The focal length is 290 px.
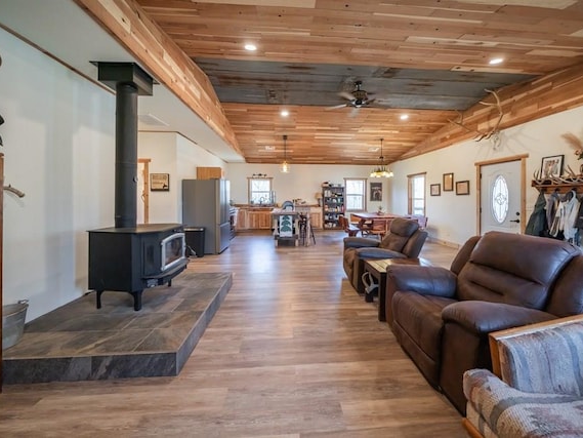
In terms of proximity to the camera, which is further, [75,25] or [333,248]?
[333,248]

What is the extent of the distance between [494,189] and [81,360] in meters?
6.86

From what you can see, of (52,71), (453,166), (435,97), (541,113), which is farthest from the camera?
(453,166)

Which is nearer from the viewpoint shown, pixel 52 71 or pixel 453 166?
pixel 52 71

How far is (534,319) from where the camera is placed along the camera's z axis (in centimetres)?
146

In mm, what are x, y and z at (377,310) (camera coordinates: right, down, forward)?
(956, 1006, 3170)

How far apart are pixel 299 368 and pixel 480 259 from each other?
1.64 m

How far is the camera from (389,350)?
235 centimetres

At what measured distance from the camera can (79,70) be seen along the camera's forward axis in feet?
10.1

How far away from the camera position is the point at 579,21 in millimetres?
2988

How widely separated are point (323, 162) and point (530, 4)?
836 centimetres

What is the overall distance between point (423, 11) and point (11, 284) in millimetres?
4529

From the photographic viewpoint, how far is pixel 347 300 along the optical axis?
3.50 m

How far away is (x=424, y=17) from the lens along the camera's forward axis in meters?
3.01

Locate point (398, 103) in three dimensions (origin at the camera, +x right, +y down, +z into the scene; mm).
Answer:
(2200, -2377, 5883)

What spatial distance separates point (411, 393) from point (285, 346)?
1.02 metres

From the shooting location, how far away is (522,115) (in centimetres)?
494

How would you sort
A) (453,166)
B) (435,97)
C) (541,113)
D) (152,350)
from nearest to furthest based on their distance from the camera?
(152,350), (541,113), (435,97), (453,166)

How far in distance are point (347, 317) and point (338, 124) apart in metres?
5.61

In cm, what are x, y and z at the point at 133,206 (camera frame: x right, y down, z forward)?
(-159, -12, 301)

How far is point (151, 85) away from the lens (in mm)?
3314

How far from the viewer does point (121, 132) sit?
2923 mm

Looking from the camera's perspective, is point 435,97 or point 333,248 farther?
point 333,248
